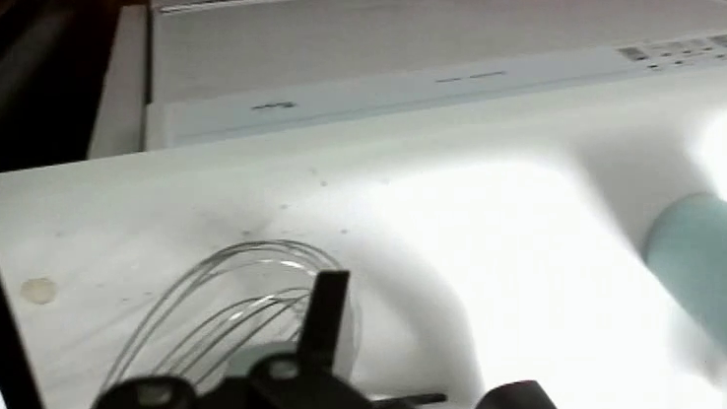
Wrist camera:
The picture puts the spot at (358, 60) at a depth of 23.6 inches.
The whisk at (249, 291) sits 13.3 inches from the camera.
The actual distance between the spot at (340, 261) and the whisk at (249, 291) is close to 1.7 inches.
Going straight from the spot at (358, 60) to the spot at (560, 365) covers 12.1 inches.
Between the spot at (560, 365) and the spot at (340, 261), the one that lies farther from the camera is the spot at (560, 365).
Between the spot at (189, 306) and the spot at (145, 27), the one that comes first in depth is the spot at (189, 306).
Out of the spot at (9, 255) and the spot at (588, 315), the one further from the camera is the spot at (588, 315).
In the real scene, the spot at (189, 306) and the spot at (9, 255) are separated by 3.0 inches, point to point.
